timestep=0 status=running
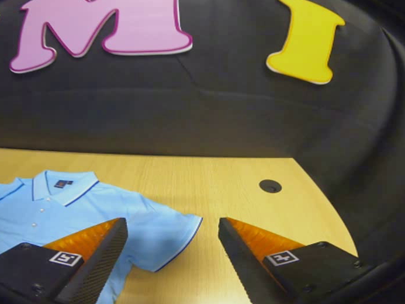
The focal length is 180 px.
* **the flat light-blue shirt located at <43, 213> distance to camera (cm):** 21.8
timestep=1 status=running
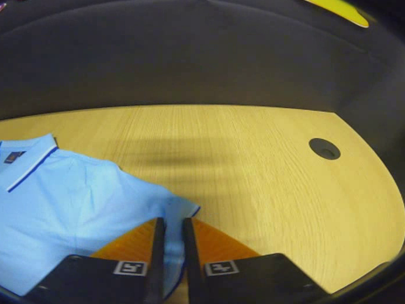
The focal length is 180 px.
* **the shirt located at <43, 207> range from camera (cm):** 11.9
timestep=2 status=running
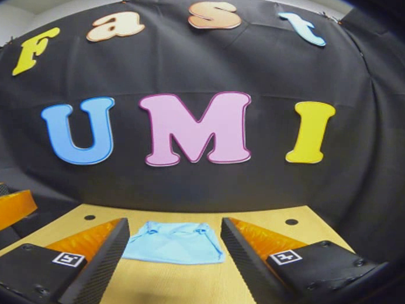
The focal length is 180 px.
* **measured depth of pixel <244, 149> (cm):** 63.1
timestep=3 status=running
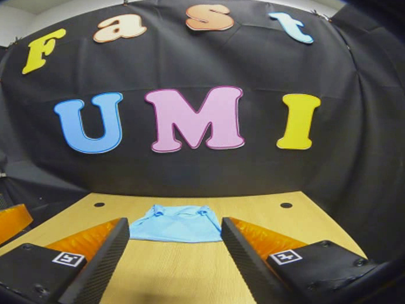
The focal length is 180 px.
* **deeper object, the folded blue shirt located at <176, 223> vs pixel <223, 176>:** pixel <223, 176>
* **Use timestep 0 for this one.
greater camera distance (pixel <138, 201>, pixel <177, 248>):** pixel <138, 201>
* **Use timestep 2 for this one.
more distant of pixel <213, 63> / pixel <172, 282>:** pixel <213, 63>
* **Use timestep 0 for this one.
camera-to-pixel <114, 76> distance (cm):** 29.2
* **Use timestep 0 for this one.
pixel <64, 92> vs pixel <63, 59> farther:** pixel <64, 92>
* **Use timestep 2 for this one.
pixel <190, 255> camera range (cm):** 49.0
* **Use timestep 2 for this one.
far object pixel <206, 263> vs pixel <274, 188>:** pixel <274, 188>
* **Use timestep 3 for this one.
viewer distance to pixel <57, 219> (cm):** 54.9
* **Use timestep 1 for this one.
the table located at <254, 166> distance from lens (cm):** 20.2
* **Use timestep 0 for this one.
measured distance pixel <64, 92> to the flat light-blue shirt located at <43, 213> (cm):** 31.1
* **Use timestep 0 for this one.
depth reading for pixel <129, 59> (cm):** 27.0
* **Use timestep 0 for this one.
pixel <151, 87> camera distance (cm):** 32.9
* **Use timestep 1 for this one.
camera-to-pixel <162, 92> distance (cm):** 29.6
